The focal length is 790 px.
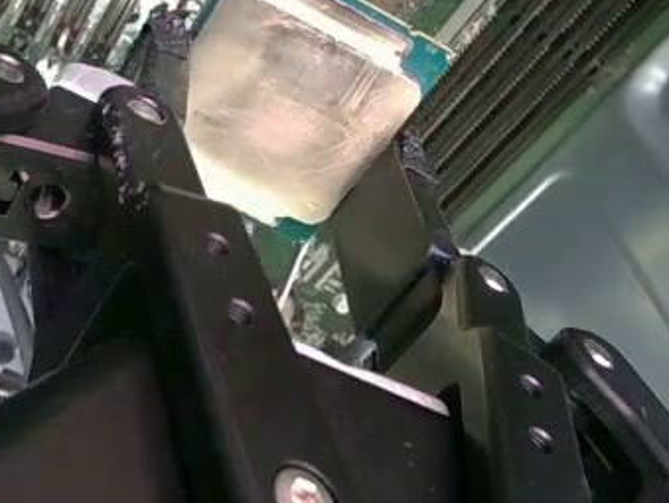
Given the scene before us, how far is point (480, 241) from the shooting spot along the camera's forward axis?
27.0 centimetres

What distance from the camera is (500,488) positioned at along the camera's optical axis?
0.081 m

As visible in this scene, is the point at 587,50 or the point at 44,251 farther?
the point at 587,50

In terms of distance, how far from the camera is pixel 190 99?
139 mm

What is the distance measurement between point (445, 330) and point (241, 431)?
5.3 centimetres

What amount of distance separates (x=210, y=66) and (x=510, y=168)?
5.65 inches

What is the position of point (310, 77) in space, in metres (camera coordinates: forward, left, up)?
(0.139, 0.004, 0.031)

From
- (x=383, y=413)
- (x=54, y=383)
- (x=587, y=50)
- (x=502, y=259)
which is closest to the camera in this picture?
(x=54, y=383)

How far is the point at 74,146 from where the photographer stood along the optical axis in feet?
0.340

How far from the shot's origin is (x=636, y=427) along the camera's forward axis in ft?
0.356

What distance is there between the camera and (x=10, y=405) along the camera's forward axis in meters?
0.065

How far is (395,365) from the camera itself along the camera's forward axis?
0.392 ft

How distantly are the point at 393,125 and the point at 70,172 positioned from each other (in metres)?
0.068

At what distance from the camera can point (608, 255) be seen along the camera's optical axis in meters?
0.224

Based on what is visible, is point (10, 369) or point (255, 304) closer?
point (255, 304)

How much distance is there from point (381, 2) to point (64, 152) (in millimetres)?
132

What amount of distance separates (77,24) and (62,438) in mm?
170

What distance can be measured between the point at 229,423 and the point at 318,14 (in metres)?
0.088

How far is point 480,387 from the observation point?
0.096 m

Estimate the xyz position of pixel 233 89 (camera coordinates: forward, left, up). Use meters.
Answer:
(0.139, 0.018, 0.029)

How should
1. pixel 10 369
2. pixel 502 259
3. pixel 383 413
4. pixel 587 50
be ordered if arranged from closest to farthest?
pixel 383 413
pixel 587 50
pixel 502 259
pixel 10 369

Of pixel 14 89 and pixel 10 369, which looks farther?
pixel 10 369

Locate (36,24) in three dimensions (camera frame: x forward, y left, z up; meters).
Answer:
(0.202, 0.082, 0.062)
